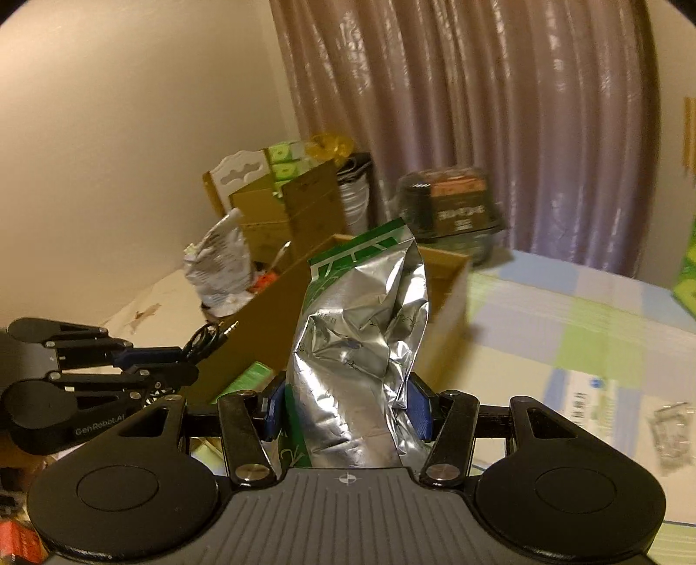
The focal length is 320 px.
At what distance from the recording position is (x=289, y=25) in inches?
51.22

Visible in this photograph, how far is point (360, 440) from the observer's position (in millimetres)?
101

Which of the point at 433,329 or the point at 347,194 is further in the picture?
the point at 347,194

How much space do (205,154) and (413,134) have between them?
41.29 inches

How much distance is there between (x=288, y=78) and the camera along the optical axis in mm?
1522

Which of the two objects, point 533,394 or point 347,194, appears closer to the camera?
point 533,394

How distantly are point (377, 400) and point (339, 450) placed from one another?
0.073 feet

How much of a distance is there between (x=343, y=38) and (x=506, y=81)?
0.82 m

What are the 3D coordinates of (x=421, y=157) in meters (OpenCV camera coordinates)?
(0.345, -0.665, 1.385)

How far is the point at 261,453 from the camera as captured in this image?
0.210 feet

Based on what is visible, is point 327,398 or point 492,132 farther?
point 492,132

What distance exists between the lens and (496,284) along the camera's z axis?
0.52 metres

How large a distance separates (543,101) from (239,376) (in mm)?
1423

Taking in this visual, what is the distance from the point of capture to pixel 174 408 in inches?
3.04

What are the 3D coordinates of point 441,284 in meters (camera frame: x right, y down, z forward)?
(0.125, -0.021, 0.418)

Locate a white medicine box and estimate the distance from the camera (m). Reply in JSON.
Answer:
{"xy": [596, 396], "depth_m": 0.283}

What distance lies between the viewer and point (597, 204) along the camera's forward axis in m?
1.04

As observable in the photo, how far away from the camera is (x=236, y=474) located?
5.5 centimetres
